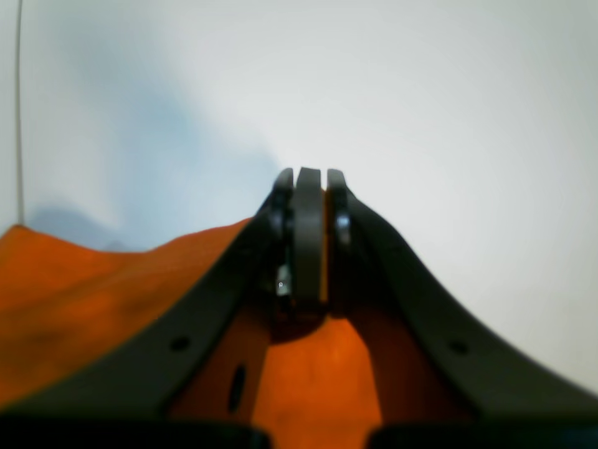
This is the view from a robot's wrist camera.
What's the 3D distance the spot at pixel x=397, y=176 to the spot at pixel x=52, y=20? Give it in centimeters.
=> 20.0
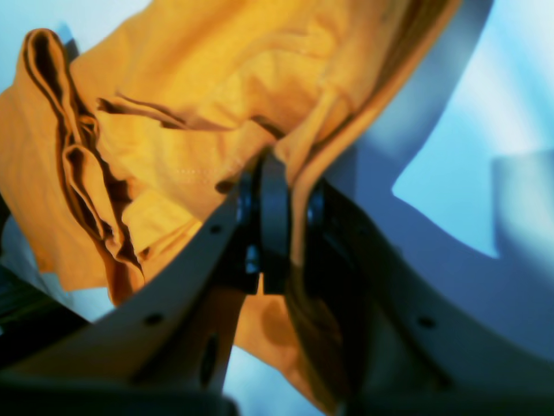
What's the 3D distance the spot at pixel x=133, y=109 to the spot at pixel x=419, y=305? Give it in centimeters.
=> 16.3
